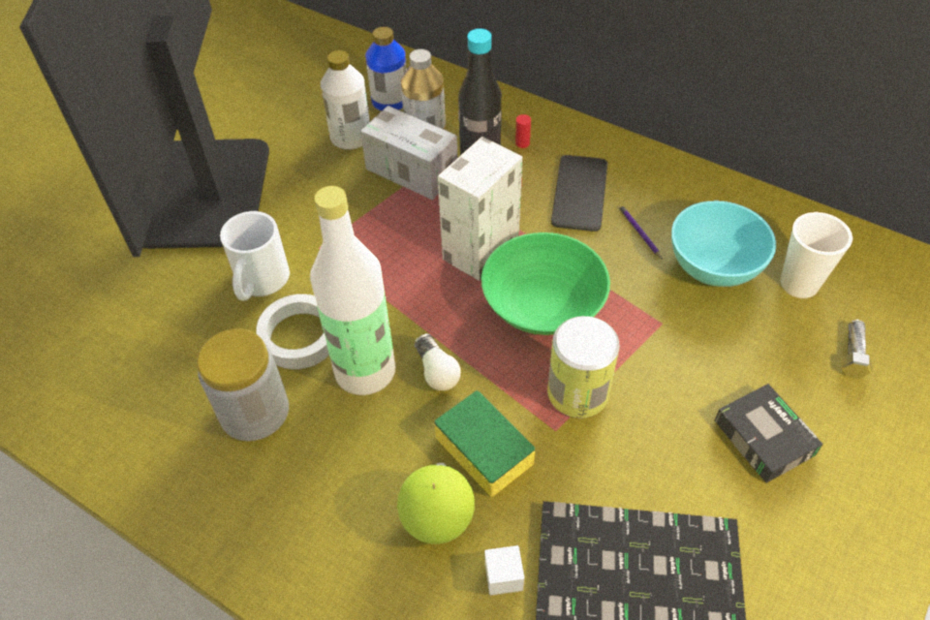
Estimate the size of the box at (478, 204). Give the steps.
Actual span ≈ 18.4 cm
Edges: (475, 277), (481, 138)
Apparent span = √((481 − 475)² + (277 − 138)²) = 139 px
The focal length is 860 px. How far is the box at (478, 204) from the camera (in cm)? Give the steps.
Distance from the camera = focal length × actual span ÷ apparent span = 860 × 18.4 ÷ 139 = 113.8 cm
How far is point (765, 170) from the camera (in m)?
1.429
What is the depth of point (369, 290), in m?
0.908
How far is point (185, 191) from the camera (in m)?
1.258
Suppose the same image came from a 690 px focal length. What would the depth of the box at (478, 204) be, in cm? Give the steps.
Distance from the camera = focal length × actual span ÷ apparent span = 690 × 18.4 ÷ 139 = 91.3 cm
